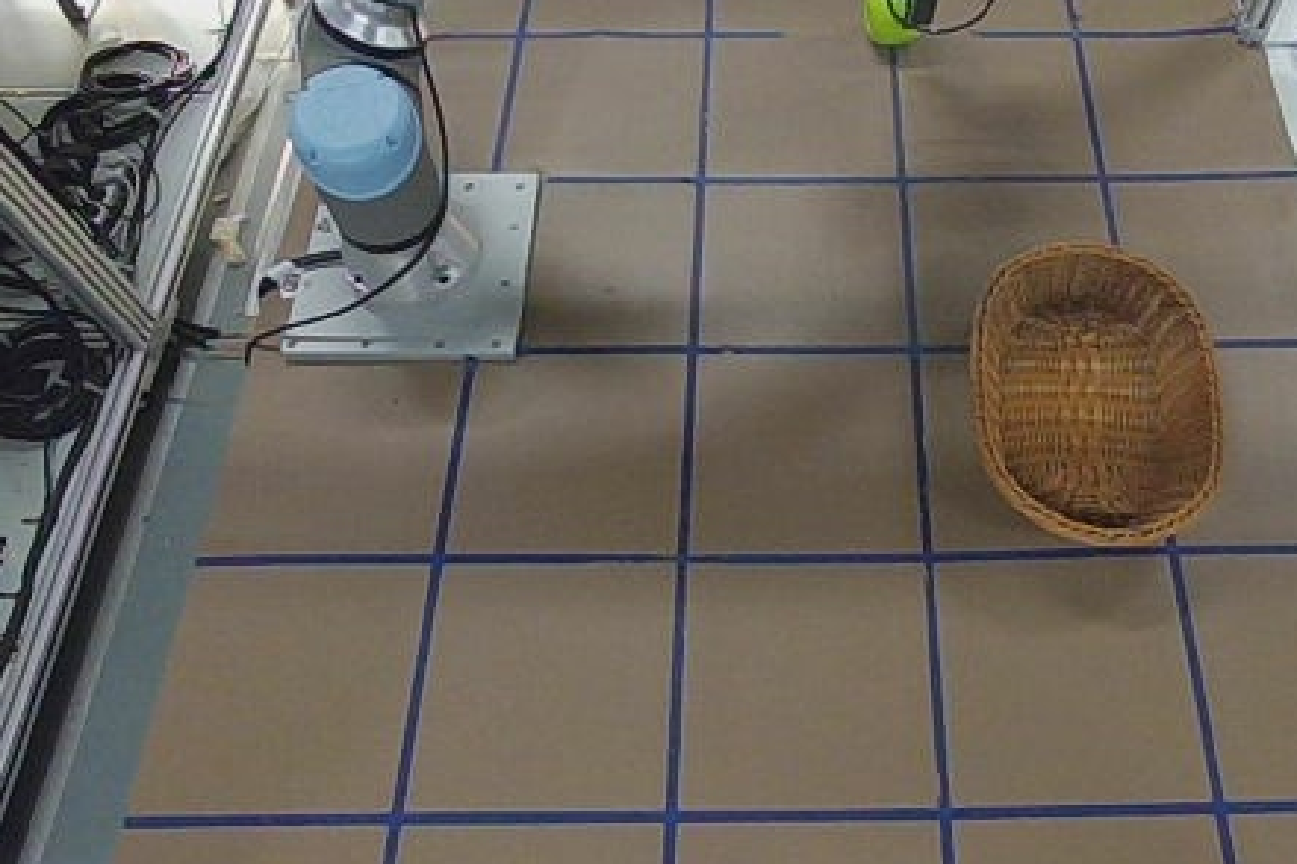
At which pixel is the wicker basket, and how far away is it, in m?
(1098, 390), 1.128 m
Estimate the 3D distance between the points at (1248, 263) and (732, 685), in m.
0.741
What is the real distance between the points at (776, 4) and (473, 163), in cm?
45.8
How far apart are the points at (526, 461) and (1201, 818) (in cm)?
71.7
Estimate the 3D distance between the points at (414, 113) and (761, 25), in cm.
54.8
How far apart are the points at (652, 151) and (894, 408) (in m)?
0.452
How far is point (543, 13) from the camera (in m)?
1.441
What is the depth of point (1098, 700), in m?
0.994
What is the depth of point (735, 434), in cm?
112.8
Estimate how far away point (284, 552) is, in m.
1.062
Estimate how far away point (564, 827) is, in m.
0.940
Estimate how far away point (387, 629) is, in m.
1.027
